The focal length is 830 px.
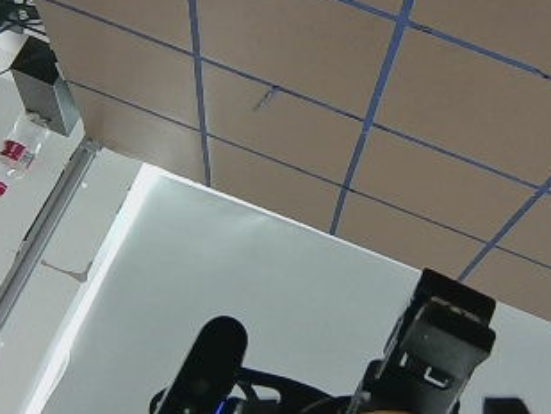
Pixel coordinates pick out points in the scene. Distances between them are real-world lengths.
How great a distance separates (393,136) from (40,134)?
78.1cm

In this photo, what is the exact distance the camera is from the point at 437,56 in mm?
861

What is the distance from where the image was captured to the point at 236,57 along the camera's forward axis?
103.8cm

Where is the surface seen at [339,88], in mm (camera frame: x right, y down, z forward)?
(79, -145, 1006)

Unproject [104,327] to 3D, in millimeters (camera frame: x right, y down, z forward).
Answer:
(-498, 350, 2487)

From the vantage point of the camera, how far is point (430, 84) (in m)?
0.917

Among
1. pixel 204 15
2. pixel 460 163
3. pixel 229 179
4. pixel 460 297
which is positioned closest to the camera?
pixel 460 297

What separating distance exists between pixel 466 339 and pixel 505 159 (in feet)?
2.512

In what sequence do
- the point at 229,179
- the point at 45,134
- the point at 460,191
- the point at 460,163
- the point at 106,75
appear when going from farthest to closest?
the point at 45,134, the point at 229,179, the point at 106,75, the point at 460,191, the point at 460,163

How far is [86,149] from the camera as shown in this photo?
1.529m

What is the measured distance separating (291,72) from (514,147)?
28.5 centimetres

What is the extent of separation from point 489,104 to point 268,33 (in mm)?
266

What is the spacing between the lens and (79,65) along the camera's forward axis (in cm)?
124.3

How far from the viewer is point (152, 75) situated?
1.176 m

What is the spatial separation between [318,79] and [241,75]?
0.389 feet

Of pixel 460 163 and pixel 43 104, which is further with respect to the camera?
pixel 43 104

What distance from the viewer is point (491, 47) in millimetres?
812

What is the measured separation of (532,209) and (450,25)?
0.386 metres

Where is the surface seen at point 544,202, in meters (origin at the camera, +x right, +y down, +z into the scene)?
(0.351, -0.005, 1.068)

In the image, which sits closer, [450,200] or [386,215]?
[450,200]

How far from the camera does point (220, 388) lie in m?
0.361

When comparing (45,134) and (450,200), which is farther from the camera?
(45,134)

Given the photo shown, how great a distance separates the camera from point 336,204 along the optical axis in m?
1.357
